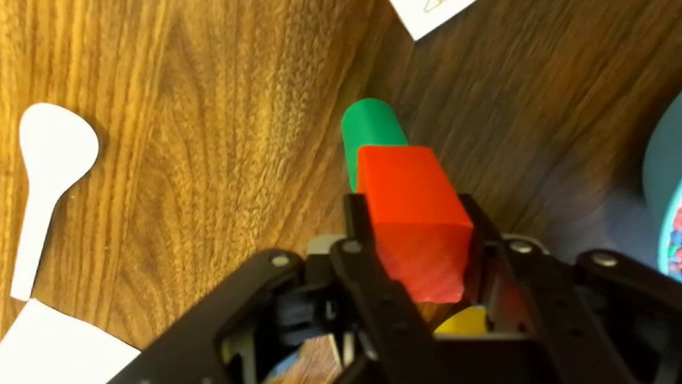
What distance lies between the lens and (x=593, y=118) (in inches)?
10.20

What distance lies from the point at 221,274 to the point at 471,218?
0.638 ft

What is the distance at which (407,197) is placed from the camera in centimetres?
15.4

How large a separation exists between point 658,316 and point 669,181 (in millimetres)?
140

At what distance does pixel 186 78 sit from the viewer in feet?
0.769

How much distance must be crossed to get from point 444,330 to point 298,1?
0.217 metres

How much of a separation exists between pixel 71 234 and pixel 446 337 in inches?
9.98

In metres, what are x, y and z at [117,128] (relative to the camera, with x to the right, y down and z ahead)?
(-0.116, -0.033, 0.246)

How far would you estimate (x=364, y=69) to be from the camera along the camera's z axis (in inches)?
9.35

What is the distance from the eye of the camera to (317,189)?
0.892 feet

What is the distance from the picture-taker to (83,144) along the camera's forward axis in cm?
24.1

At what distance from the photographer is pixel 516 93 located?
249mm

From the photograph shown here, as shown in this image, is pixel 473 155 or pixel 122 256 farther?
pixel 122 256

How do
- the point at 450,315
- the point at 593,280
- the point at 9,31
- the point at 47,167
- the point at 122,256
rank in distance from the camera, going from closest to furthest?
the point at 593,280 → the point at 9,31 → the point at 47,167 → the point at 122,256 → the point at 450,315

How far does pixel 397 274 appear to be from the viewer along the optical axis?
14.7 cm

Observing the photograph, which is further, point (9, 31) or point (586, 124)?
point (586, 124)

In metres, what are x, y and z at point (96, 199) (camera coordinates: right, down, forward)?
(-0.138, 0.004, 0.267)
